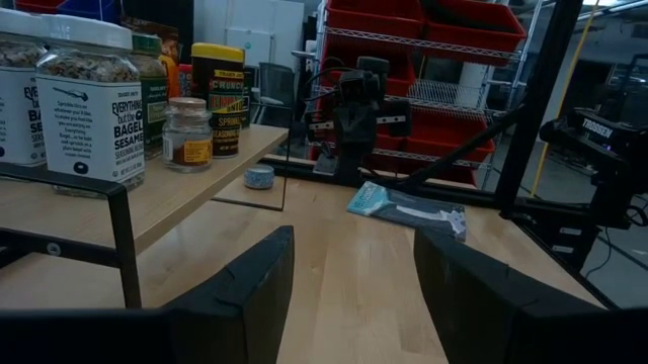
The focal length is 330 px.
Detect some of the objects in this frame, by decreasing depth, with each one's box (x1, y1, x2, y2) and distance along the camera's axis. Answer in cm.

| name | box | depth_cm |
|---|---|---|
| gray office chair | [252, 63, 295, 127] | 348.9 |
| metal wire shelf | [316, 80, 497, 123] | 217.4 |
| red plastic bin | [404, 111, 495, 163] | 203.7 |
| red plastic bin | [424, 0, 526, 66] | 185.1 |
| metal wire shelf | [325, 27, 520, 62] | 182.6 |
| blue tape roll | [244, 164, 274, 189] | 66.0 |
| black yellow-lidded canister | [191, 43, 245, 158] | 30.5 |
| plastic packaged item | [129, 33, 168, 160] | 27.9 |
| small glass spice jar | [163, 97, 213, 173] | 27.2 |
| plastic packaged item | [0, 9, 46, 167] | 21.2 |
| plastic packaged item | [36, 15, 145, 189] | 18.8 |

